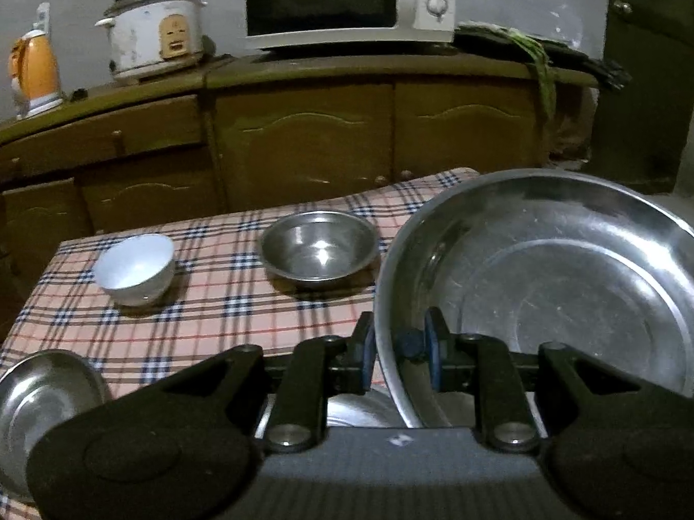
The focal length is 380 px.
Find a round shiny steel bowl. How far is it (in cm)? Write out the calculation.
Location: (320, 247)
Edges: (260, 255), (378, 242)
Apparent size = √((378 − 260)² + (255 − 242)²) = 119 px
True size ≈ 16.1 cm
Distance from the camera = focal length × true size / apparent size = 380 × 16.1 / 119 = 51.4 cm
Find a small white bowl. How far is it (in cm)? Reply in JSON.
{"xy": [135, 271], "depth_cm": 45.4}
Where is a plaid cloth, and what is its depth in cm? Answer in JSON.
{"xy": [220, 303], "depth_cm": 45.8}
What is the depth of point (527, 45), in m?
0.73
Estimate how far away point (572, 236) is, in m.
0.22
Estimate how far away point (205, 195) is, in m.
0.76
